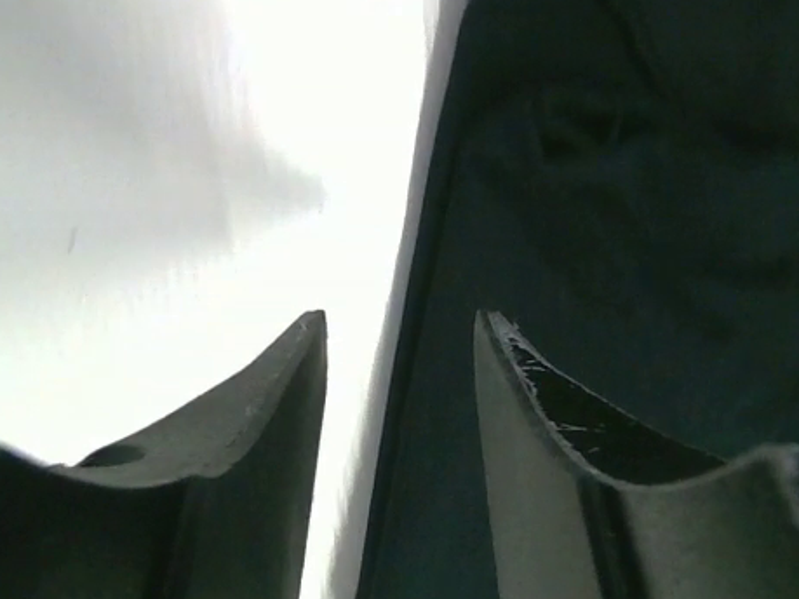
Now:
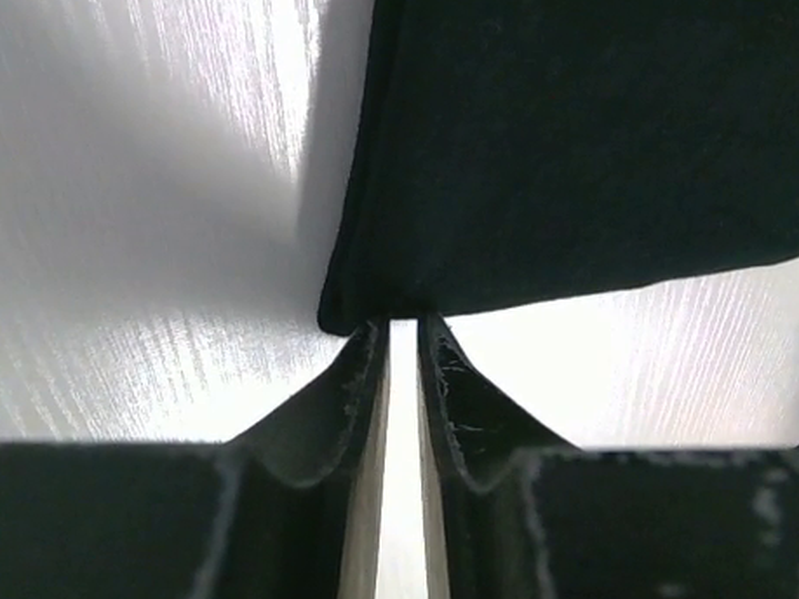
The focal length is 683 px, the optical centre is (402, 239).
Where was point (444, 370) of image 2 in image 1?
on the gripper
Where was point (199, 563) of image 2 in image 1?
on the gripper
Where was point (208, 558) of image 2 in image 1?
on the gripper
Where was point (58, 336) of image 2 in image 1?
out of view
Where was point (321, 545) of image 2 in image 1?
on the gripper
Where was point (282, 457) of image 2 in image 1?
on the gripper
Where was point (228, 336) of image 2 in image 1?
out of view
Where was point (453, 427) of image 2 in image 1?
on the gripper
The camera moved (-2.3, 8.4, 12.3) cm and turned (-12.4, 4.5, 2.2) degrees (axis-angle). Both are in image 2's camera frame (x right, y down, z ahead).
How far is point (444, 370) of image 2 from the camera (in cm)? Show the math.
In image 1: it moves with the camera, so can't triangulate
Estimated depth ≈ 10.6 cm
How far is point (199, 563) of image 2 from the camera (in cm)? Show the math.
In image 1: it moves with the camera, so can't triangulate
Estimated depth ≈ 3.2 cm
